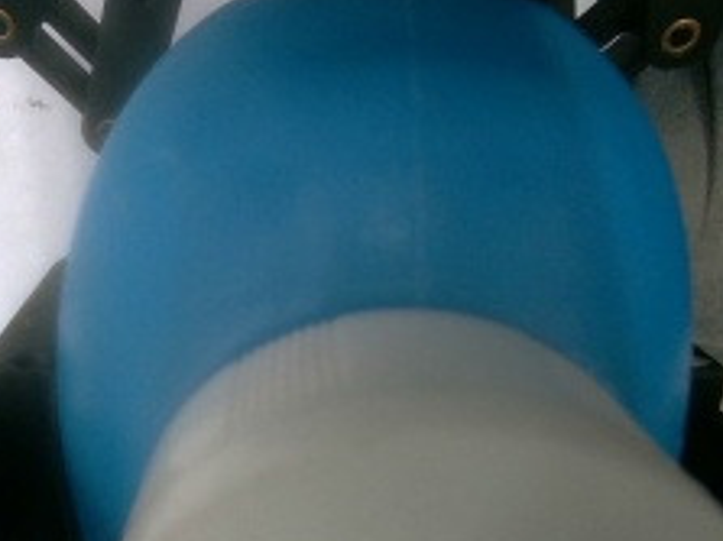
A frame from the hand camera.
What distance separates the white cap near x=442, y=516 from the camera? around 57 millimeters
